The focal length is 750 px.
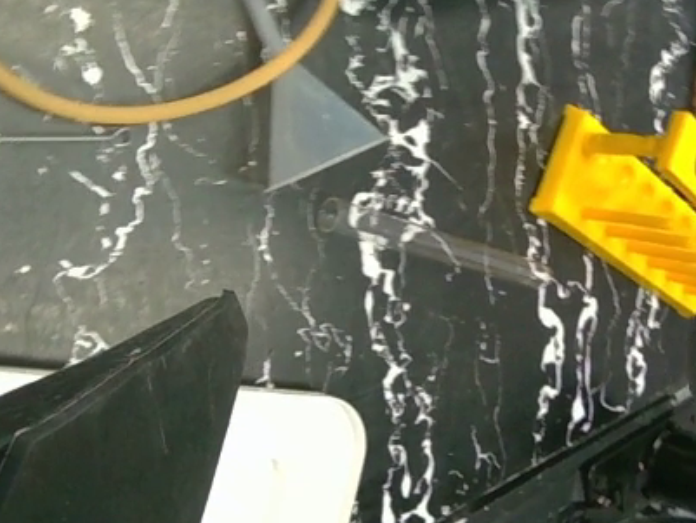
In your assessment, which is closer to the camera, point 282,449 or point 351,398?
point 282,449

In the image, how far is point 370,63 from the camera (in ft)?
1.298

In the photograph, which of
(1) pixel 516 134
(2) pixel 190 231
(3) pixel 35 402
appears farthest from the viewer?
(1) pixel 516 134

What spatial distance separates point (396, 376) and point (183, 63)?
8.24 inches

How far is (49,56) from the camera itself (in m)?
0.311

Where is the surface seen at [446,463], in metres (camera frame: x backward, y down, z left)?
(-0.478, 0.127, -0.064)

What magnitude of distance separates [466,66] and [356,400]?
20.2cm

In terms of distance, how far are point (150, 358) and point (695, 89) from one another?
57.9 cm

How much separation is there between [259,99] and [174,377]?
0.259 m

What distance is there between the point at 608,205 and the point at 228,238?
26.3 cm

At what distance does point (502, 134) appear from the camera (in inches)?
18.07

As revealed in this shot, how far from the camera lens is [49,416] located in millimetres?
92

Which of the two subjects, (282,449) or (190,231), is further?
(282,449)

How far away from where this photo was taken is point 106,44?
32.1 centimetres

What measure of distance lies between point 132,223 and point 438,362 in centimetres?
20.3

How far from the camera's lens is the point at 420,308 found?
44.4 cm

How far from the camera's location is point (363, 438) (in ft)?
1.350

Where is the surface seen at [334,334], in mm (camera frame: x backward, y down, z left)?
(-411, 39, 6)

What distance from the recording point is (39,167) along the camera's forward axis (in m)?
0.316

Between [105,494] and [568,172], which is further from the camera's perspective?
[568,172]

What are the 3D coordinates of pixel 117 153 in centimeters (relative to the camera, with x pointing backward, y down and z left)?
(-33.2, -4.6, 9.5)

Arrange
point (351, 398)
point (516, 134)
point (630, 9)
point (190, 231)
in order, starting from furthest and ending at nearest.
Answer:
point (630, 9) → point (516, 134) → point (351, 398) → point (190, 231)

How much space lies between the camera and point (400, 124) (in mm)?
412
